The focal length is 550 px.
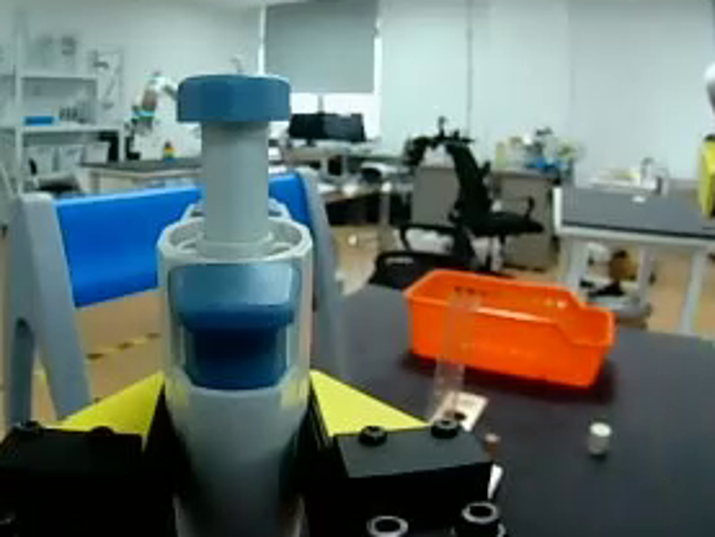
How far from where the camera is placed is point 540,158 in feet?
13.189

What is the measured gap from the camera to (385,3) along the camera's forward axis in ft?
18.124

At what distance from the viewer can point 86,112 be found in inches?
181.73

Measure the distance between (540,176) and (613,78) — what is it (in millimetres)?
1817

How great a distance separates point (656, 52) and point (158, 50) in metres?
5.172

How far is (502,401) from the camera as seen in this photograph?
0.653 meters

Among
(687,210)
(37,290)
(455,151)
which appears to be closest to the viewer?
(37,290)

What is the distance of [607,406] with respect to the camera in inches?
24.72

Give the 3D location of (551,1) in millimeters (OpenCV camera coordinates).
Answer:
(2028, -2464, 4702)

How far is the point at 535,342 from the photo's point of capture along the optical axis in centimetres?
68.9

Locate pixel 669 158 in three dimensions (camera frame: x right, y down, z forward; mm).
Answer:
(3114, -889, 4684)

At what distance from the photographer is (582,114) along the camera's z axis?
4.922 m

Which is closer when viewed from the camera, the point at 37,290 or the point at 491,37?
the point at 37,290

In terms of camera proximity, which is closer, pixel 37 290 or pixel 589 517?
pixel 37 290

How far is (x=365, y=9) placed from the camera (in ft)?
18.342

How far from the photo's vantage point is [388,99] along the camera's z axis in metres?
5.773

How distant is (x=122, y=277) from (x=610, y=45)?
5482 millimetres

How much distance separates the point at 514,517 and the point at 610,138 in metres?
5.198

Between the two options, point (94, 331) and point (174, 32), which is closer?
point (94, 331)

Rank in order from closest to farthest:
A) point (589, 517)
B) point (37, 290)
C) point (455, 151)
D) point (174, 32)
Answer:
point (37, 290)
point (589, 517)
point (455, 151)
point (174, 32)

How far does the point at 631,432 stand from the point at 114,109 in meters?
5.385

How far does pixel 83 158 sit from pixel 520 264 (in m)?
3.916

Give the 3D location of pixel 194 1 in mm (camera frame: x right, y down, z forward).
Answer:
(-1770, -3021, 5481)
